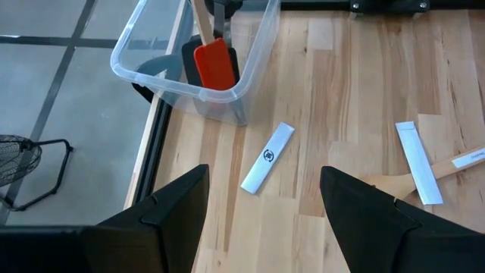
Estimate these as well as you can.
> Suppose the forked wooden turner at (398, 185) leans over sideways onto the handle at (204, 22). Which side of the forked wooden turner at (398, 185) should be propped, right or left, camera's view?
left
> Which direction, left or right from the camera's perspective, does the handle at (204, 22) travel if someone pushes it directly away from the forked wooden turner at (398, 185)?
left
